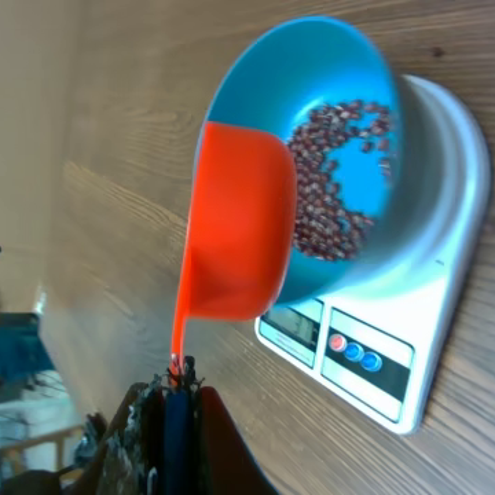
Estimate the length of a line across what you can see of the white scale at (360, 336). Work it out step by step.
Real span ≈ 19.3 cm
Opposite edges: (327, 388), (481, 135)
Apparent span = √((481 − 327)² + (388 − 135)²) = 296 px
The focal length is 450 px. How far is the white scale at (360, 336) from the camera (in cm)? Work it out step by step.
Distance from the camera = focal length × real span / apparent span = 450 × 19.3 / 296 = 29.3 cm
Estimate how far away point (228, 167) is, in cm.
12.6
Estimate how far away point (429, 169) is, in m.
0.223
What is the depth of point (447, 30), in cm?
28.2
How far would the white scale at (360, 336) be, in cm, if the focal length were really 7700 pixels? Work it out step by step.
Distance from the camera = focal length × real span / apparent span = 7700 × 19.3 / 296 = 502.1 cm
